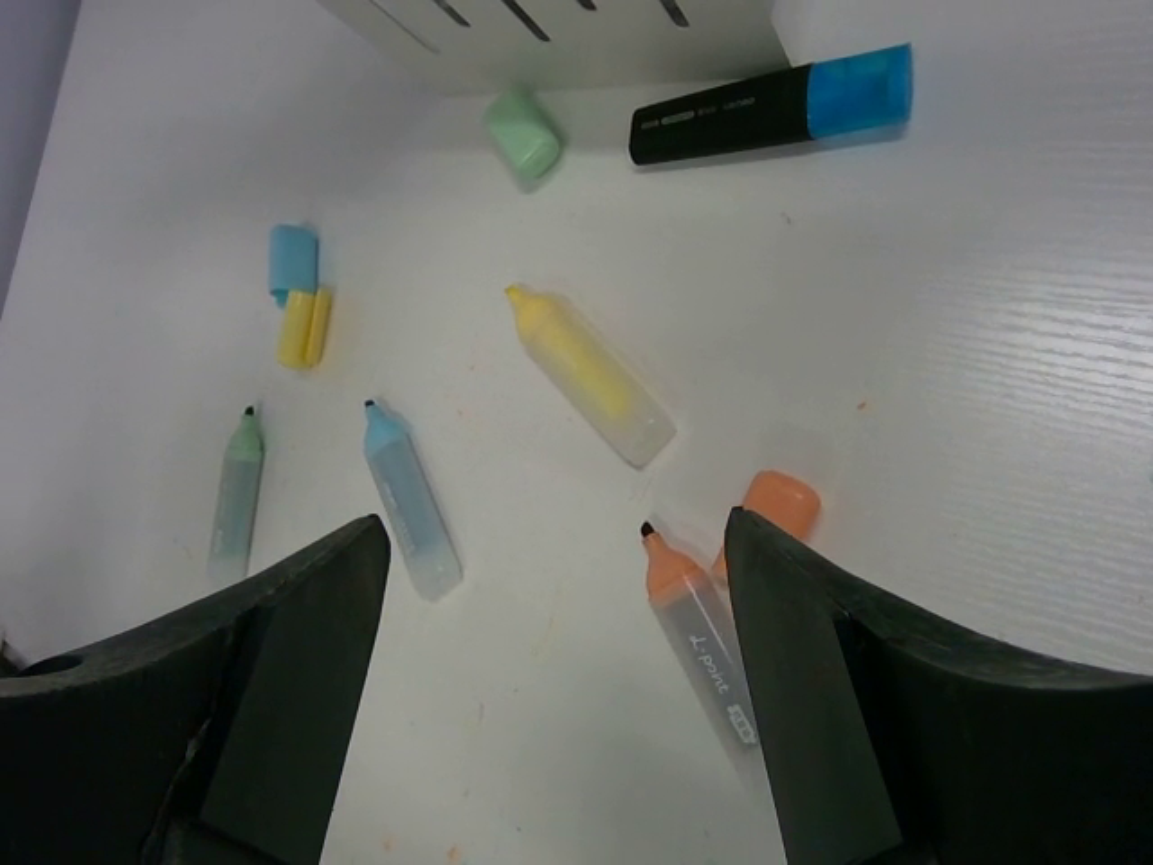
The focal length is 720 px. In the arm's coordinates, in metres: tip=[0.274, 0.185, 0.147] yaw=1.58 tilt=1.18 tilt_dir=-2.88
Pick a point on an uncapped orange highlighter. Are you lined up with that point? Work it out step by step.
Uncapped orange highlighter: at (703, 640)
Going straight down, the gripper lands at: (751, 560)
Gap right in the image ≈ -0.015 m
Gap up in the image ≈ -0.027 m
Image right, in the arm's axes = (cos(yaw), sin(yaw)) = (cos(1.58), sin(1.58)) = (-0.009, 1.000)
Image up, in the arm's axes = (-sin(yaw), cos(yaw)) = (-1.000, -0.009)
Move = gap right · image right + gap up · image up = -0.015 · (-0.009, 1.000) + (-0.027) · (-1.000, -0.009) = (0.027, -0.015) m
New position = tip + move = (0.274, 0.185) + (0.027, -0.015) = (0.301, 0.170) m
Distance to move = √(0.027² + (-0.015)²) = 0.031 m
Lined up (within 0.02 m)? 0.031 ≥ 0.02, so no
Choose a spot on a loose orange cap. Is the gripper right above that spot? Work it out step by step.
Loose orange cap: at (779, 505)
Going straight down, the gripper lands at: (751, 560)
Gap right in the image ≈ 0.016 m
Gap up in the image ≈ 0.017 m
Image right, in the arm's axes = (cos(yaw), sin(yaw)) = (cos(1.58), sin(1.58)) = (-0.009, 1.000)
Image up, in the arm's axes = (-sin(yaw), cos(yaw)) = (-1.000, -0.009)
Move = gap right · image right + gap up · image up = 0.016 · (-0.009, 1.000) + 0.017 · (-1.000, -0.009) = (-0.017, 0.016) m
New position = tip + move = (0.274, 0.185) + (-0.017, 0.016) = (0.257, 0.201) m
Distance to move = √((-0.017)² + 0.016²) = 0.023 m
Lined up (within 0.02 m)? 0.023 ≥ 0.02, so no
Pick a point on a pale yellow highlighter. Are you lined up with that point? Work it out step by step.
Pale yellow highlighter: at (586, 379)
Going straight down, the gripper lands at: (751, 560)
Gap right in the image ≈ -0.055 m
Gap up in the image ≈ 0.073 m
Image right, in the arm's axes = (cos(yaw), sin(yaw)) = (cos(1.58), sin(1.58)) = (-0.009, 1.000)
Image up, in the arm's axes = (-sin(yaw), cos(yaw)) = (-1.000, -0.009)
Move = gap right · image right + gap up · image up = -0.055 · (-0.009, 1.000) + 0.073 · (-1.000, -0.009) = (-0.073, -0.056) m
New position = tip + move = (0.274, 0.185) + (-0.073, -0.056) = (0.201, 0.129) m
Distance to move = √((-0.073)² + (-0.056)²) = 0.092 m
Lined up (within 0.02 m)? 0.092 ≥ 0.02, so no
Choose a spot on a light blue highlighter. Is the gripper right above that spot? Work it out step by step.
Light blue highlighter: at (413, 523)
Going straight down, the gripper lands at: (751, 560)
Gap right in the image ≈ -0.149 m
Gap up in the image ≈ 0.022 m
Image right, in the arm's axes = (cos(yaw), sin(yaw)) = (cos(1.58), sin(1.58)) = (-0.009, 1.000)
Image up, in the arm's axes = (-sin(yaw), cos(yaw)) = (-1.000, -0.009)
Move = gap right · image right + gap up · image up = -0.149 · (-0.009, 1.000) + 0.022 · (-1.000, -0.009) = (-0.021, -0.149) m
New position = tip + move = (0.274, 0.185) + (-0.021, -0.149) = (0.253, 0.036) m
Distance to move = √((-0.021)² + (-0.149)²) = 0.150 m
Lined up (within 0.02 m)? 0.150 ≥ 0.02, so no
